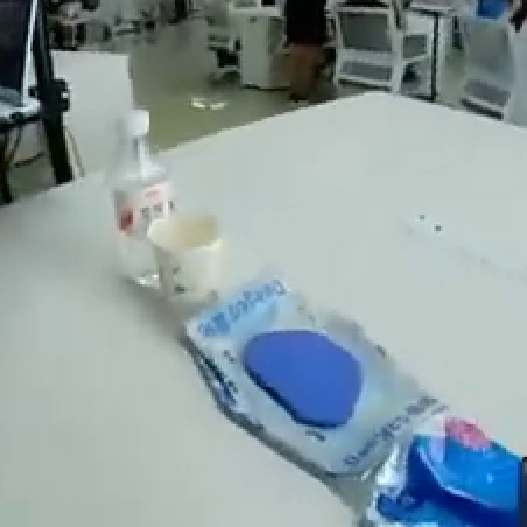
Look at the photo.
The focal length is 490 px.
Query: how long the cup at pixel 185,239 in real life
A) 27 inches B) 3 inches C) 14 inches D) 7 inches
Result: B
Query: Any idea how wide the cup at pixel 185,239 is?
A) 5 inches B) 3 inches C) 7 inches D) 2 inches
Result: D
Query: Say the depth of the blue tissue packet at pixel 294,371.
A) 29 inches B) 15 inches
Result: B
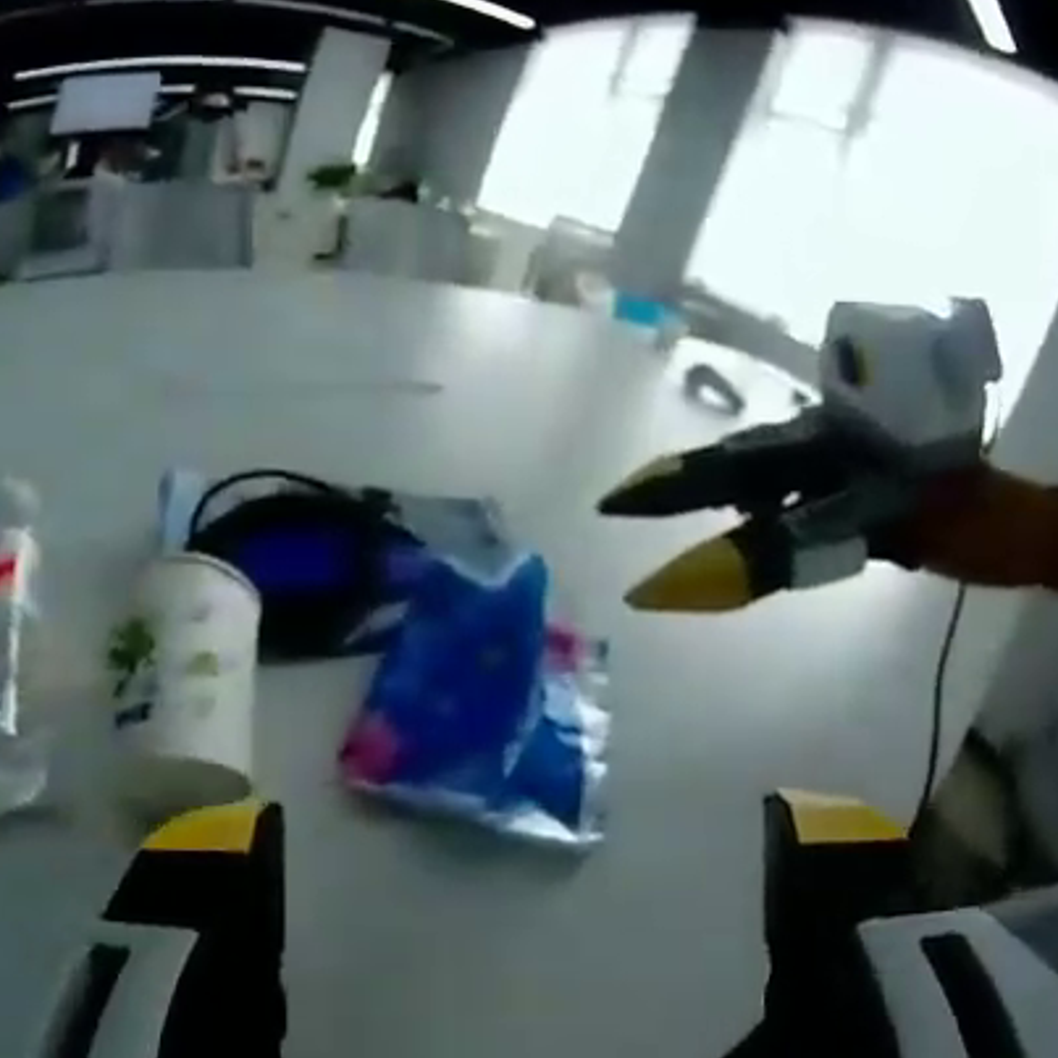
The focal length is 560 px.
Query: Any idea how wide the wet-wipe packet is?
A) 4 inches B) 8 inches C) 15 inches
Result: A
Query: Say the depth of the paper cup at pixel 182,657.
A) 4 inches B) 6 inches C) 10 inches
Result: B
